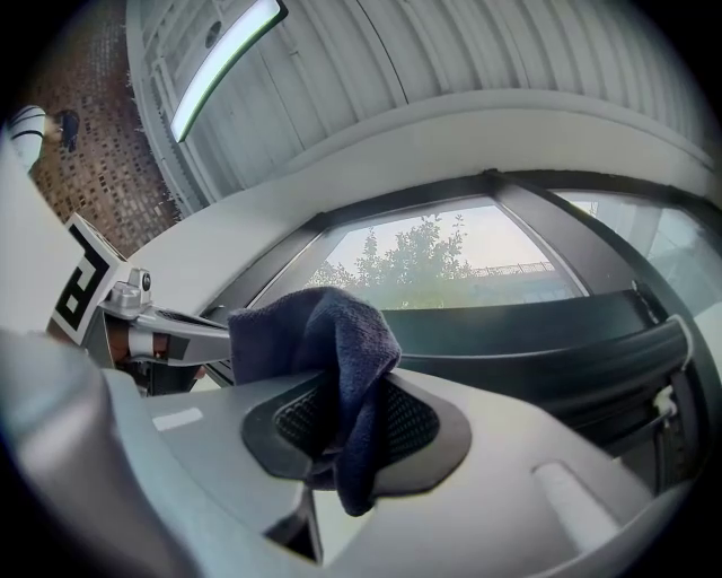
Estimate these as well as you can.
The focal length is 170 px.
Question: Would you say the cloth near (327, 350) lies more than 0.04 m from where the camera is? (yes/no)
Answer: yes

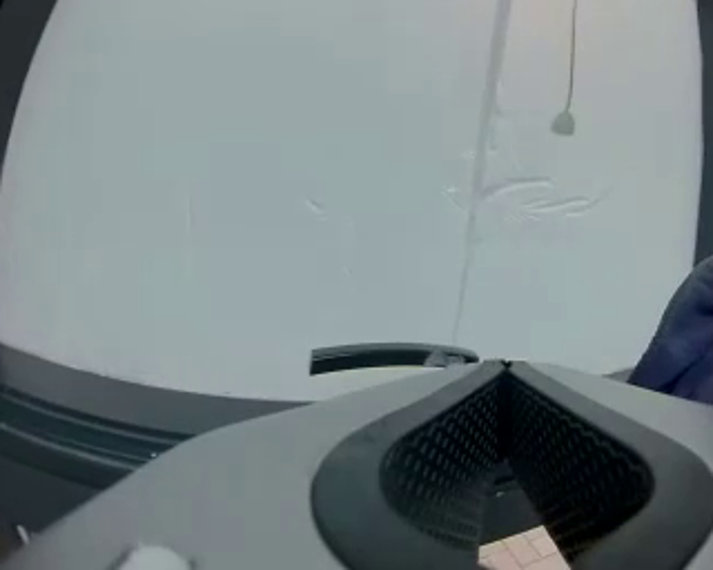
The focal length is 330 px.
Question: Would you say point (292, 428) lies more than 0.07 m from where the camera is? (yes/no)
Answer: yes

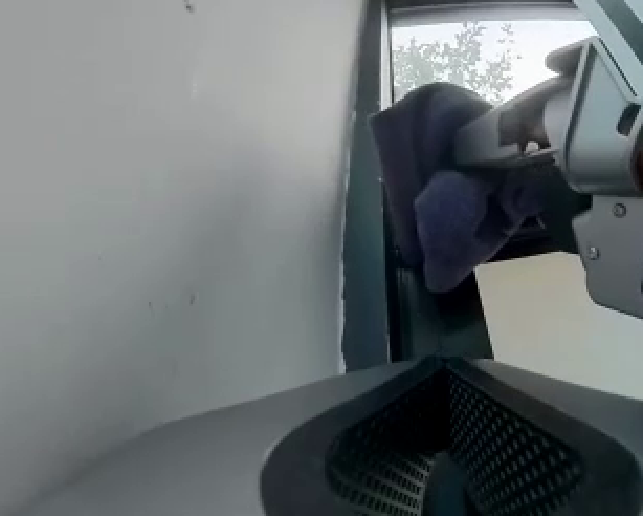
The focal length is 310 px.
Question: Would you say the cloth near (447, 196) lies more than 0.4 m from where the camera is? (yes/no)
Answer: no

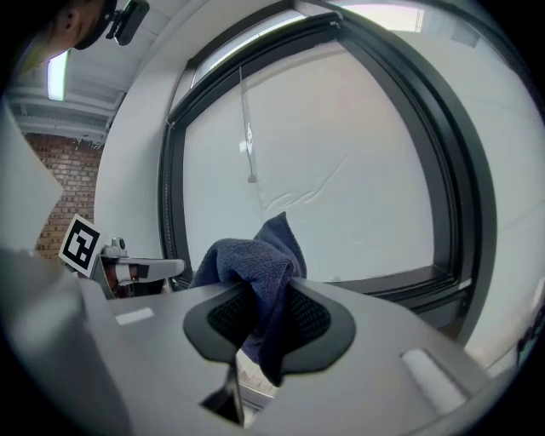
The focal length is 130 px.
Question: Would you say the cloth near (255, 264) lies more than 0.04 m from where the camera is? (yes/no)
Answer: yes

